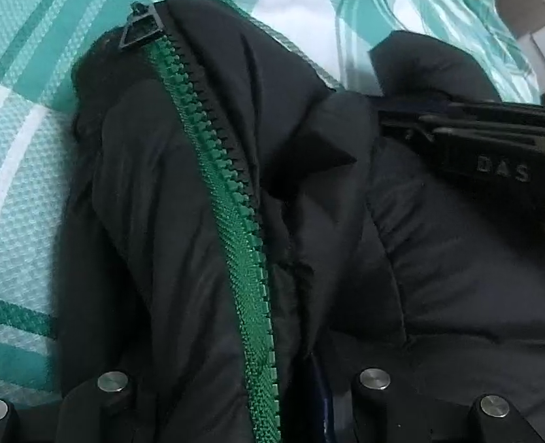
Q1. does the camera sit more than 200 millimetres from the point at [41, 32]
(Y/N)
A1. N

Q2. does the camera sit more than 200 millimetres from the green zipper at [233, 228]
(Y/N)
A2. N

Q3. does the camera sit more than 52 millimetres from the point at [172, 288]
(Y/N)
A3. Y

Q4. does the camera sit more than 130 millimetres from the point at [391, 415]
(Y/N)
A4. N

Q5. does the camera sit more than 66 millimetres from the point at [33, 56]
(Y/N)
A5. Y

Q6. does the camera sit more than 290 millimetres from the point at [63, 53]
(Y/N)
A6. N

